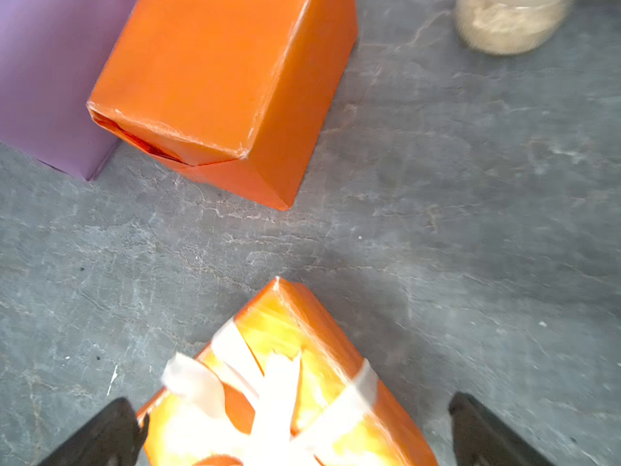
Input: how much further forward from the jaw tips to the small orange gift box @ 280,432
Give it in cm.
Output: Approximately 4.5 centimetres.
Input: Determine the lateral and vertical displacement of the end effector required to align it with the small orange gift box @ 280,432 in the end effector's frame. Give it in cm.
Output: 0.7 centimetres to the left / 7.8 centimetres down.
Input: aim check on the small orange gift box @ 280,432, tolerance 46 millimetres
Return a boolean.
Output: False
